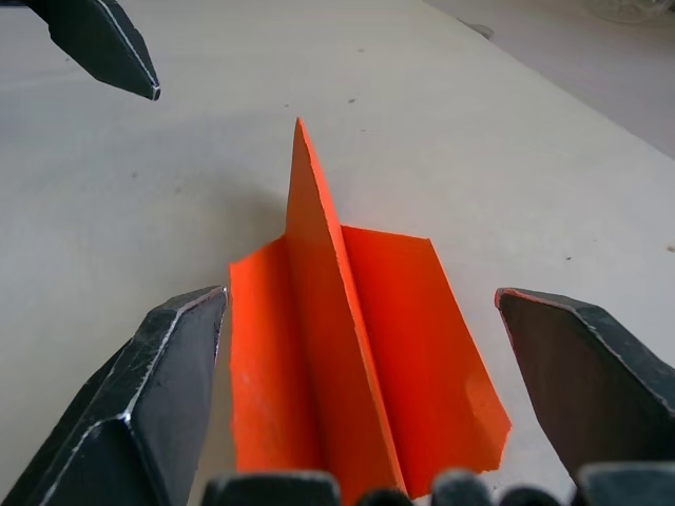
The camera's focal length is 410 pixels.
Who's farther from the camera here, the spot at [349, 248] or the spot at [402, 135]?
the spot at [402, 135]
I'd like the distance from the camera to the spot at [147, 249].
roughly 182 mm
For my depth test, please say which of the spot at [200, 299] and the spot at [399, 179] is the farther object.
the spot at [399, 179]
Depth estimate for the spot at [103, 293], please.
roughly 167 mm
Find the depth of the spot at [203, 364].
roughly 85 mm
